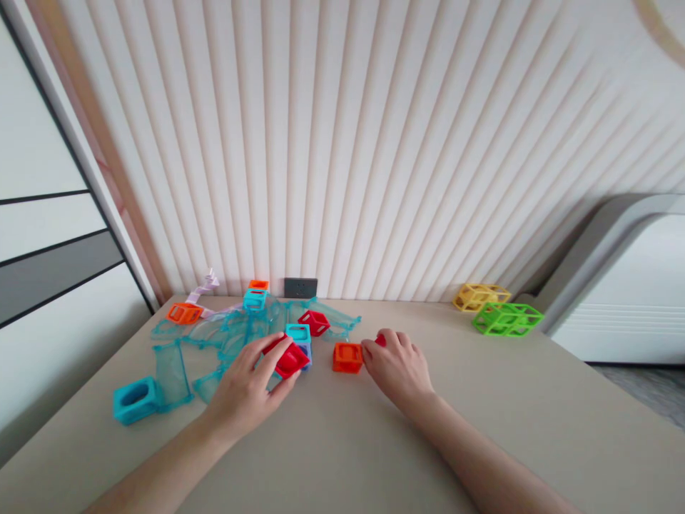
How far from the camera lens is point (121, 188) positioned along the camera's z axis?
37.3 cm

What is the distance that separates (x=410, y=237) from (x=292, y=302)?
0.36m

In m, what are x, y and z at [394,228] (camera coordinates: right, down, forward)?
(0.114, -0.086, 0.521)

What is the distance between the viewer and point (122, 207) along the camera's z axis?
399 millimetres

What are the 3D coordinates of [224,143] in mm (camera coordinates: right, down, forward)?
(-207, -266, 352)

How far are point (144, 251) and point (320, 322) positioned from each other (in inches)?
18.97

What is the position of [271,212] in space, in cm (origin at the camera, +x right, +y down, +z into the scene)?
(-15.1, -12.8, 45.3)

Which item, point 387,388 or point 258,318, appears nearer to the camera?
point 387,388

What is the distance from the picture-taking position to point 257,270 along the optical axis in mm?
551

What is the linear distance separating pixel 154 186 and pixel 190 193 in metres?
0.07

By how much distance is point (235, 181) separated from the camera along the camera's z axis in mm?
398

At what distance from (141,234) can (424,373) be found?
2.190 ft

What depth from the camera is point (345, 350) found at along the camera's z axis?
428 mm

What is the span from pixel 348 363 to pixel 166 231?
528 mm

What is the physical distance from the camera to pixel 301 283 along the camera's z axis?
1.936 ft

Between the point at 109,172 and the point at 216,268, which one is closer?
the point at 109,172

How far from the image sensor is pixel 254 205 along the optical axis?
437mm

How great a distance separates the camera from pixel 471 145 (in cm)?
42.5

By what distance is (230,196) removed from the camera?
1.365 feet

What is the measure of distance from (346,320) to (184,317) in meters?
0.37
